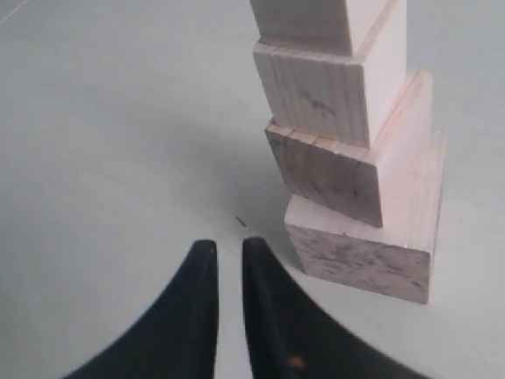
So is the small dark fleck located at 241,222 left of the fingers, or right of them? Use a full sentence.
From the hand's current position, the small dark fleck located at 241,222 is to the right.

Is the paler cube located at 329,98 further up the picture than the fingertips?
Yes.

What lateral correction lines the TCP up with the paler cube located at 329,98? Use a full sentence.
Seen from the wrist camera, the paler cube located at 329,98 is offset from the fingertips by 4.4 centimetres right.

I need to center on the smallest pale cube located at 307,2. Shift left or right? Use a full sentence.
Relative to the end effector, the smallest pale cube located at 307,2 falls on the right.

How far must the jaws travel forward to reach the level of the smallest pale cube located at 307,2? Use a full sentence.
For the fingertips to be even with the smallest pale cube located at 307,2, the arm must advance 5.8 centimetres.

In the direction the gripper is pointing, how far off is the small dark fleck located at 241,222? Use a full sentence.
To be level with the small dark fleck located at 241,222, the gripper must still advance 21.6 centimetres.

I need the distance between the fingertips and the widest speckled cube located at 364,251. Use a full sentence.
The straight-line distance between the gripper tips and the widest speckled cube located at 364,251 is 15.1 centimetres.

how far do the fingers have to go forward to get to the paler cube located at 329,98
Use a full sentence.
The axial distance from the jaws to the paler cube located at 329,98 is 7.6 centimetres.

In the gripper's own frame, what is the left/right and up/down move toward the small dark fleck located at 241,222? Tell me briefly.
Go 1.7 centimetres right and 10.8 centimetres down.

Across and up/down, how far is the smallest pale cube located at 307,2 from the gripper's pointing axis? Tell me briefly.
It's 2.9 centimetres right and 6.9 centimetres up.

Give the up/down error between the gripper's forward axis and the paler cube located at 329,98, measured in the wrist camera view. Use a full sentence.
In the tool frame, the up-or-down offset from the tool line to the paler cube located at 329,98 is 3.1 centimetres up.

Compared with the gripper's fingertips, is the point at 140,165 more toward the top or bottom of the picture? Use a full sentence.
The point at 140,165 is closer to the top edge than the gripper's fingertips.

